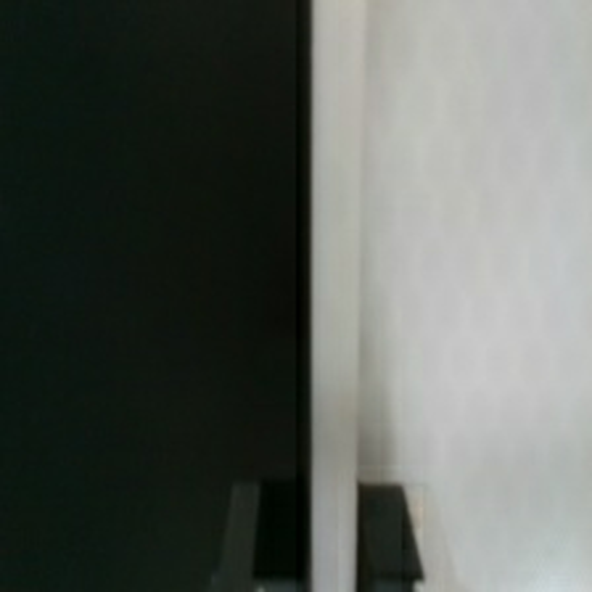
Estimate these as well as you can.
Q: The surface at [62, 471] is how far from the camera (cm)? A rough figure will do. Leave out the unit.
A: 11
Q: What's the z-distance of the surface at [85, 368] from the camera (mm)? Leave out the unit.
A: 106
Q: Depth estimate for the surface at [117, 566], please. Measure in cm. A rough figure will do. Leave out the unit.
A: 11
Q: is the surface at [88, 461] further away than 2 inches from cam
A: yep
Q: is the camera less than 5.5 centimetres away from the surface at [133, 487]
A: nope
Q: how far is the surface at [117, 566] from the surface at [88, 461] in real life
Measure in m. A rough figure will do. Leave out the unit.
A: 0.02
